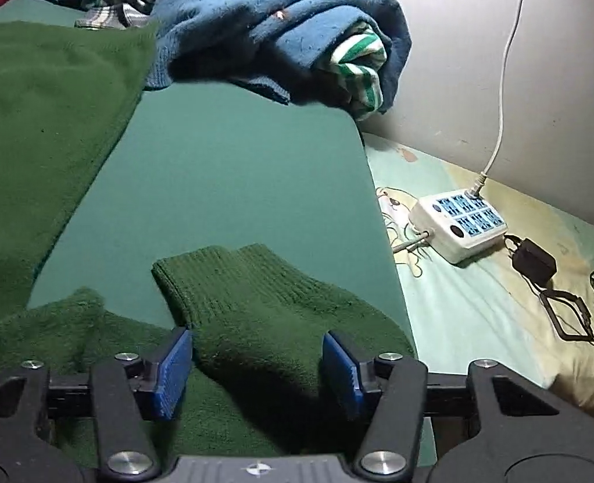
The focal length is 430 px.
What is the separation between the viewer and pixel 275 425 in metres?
0.166

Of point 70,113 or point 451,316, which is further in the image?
point 451,316

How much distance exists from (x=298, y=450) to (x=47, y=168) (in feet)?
0.675

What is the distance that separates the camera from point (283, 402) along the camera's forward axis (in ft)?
0.535

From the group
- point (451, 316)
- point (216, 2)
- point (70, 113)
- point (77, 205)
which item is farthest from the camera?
point (451, 316)

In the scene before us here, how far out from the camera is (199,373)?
0.172 m

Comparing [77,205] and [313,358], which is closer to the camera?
[313,358]

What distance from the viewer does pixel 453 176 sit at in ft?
2.416

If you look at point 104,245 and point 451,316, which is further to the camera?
point 451,316

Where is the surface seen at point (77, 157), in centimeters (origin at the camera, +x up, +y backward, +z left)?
(5.2, -23.9, 13.5)

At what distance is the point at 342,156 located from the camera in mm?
368

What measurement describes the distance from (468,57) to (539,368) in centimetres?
51.0

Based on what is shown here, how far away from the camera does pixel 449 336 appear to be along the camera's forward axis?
0.448 m

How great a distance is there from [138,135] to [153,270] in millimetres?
126

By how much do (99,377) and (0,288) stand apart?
0.385 feet

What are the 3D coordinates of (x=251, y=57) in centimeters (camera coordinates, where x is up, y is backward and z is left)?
(17.8, -39.2, 4.1)

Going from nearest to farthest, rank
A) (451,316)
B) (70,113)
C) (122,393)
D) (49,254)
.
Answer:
1. (122,393)
2. (49,254)
3. (70,113)
4. (451,316)

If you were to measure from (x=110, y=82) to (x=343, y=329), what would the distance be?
0.872 feet

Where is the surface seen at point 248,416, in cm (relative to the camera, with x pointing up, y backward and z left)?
(-7.2, -16.6, 1.9)

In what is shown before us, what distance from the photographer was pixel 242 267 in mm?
214

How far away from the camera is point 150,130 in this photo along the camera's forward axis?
296 mm

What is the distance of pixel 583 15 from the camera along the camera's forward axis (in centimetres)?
59.3

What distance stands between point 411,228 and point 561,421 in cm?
51.0
